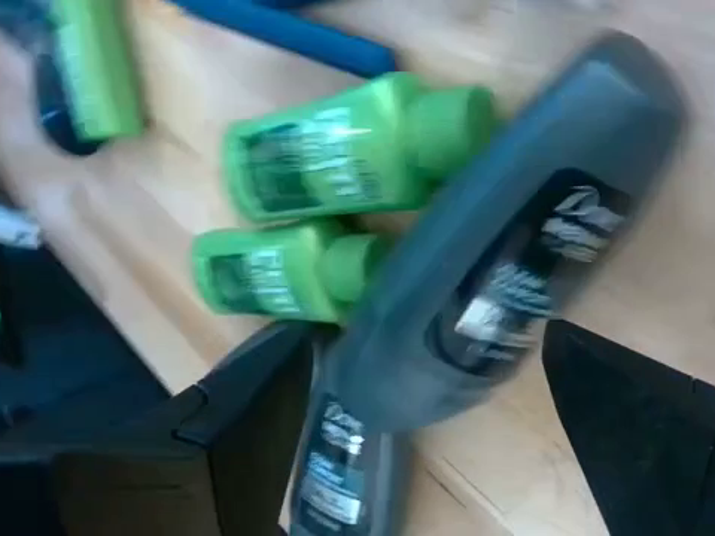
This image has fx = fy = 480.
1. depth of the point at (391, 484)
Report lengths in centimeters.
Approx. 16.7cm
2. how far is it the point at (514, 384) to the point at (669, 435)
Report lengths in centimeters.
Approx. 8.4cm
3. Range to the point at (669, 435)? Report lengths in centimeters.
Approx. 6.4cm
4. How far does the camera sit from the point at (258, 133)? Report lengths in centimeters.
Approx. 15.4cm
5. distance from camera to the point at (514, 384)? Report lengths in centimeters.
Approx. 14.7cm
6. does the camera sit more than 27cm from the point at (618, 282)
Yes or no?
No
